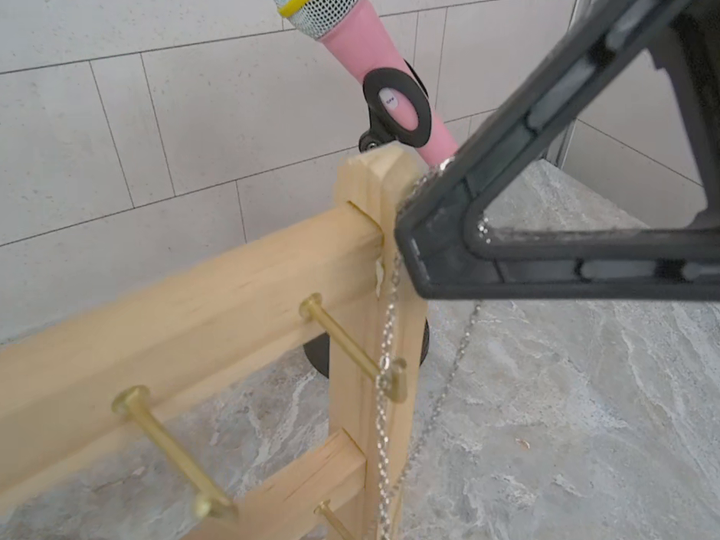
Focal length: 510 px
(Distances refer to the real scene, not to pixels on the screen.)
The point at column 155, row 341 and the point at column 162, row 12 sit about 0.380 m from each other.
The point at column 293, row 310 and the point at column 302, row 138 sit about 0.430 m from each other.
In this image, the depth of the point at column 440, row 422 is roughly 0.394 m.
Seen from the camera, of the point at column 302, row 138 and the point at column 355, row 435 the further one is the point at column 302, row 138.
